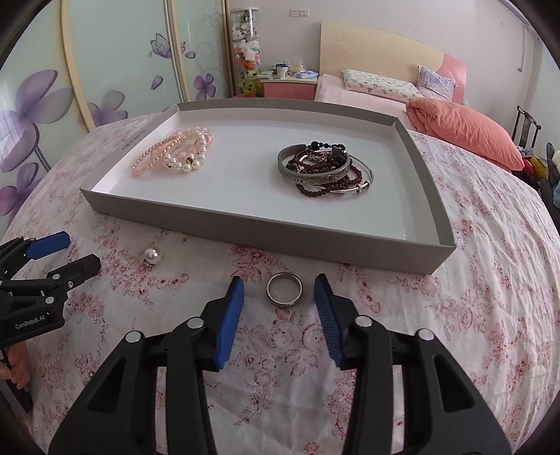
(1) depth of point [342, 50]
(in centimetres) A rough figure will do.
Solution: 138 centimetres
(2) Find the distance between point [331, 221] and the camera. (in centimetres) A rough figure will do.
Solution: 16 centimetres
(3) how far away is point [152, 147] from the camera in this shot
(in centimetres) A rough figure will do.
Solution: 22 centimetres
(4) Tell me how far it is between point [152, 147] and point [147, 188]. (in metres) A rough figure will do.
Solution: 0.07 metres
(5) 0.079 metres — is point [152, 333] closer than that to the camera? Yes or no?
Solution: No
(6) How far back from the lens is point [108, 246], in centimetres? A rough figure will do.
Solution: 15 centimetres
